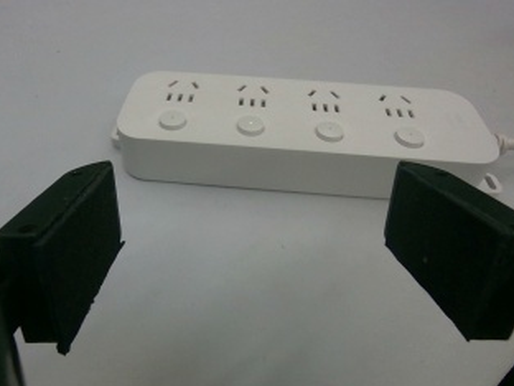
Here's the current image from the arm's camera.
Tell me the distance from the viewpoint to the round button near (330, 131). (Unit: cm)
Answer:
18.8 cm
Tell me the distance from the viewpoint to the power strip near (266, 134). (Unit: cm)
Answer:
18.8 cm
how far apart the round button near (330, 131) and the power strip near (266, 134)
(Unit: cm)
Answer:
3.4 cm
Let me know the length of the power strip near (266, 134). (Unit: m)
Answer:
0.200 m
